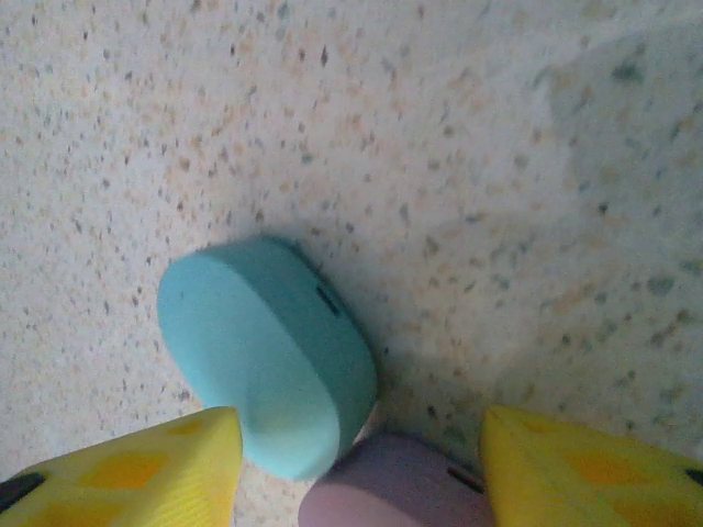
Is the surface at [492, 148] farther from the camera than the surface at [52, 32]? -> nope
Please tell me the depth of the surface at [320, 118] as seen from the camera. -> 3.8 in
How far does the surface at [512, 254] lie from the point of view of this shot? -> 3.3 in
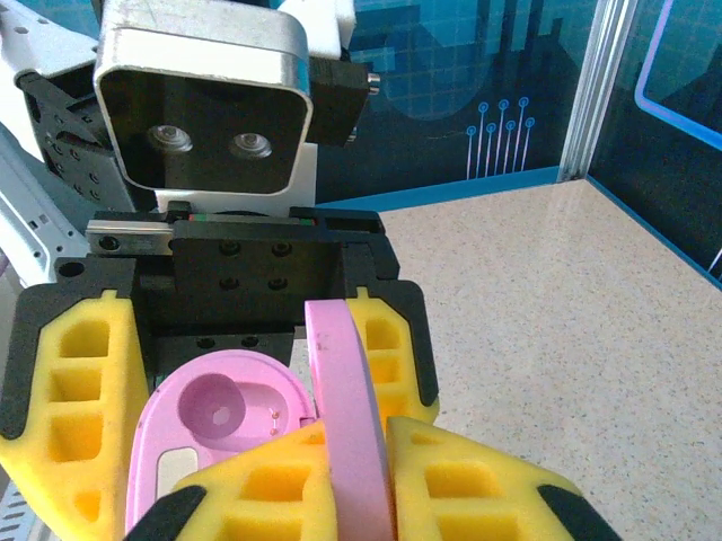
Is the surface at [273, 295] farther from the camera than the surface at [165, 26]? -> yep
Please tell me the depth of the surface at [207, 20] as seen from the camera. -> 3.4 in
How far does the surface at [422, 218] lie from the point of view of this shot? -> 29.2 in
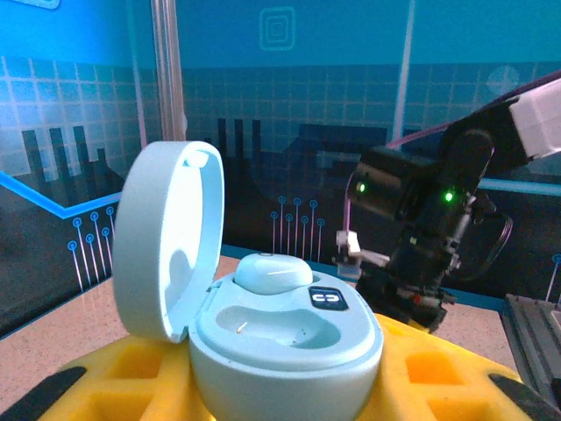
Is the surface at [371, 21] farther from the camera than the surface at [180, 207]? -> yep
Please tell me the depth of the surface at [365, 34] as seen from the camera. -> 23.6 in
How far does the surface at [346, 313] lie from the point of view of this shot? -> 2.8 in
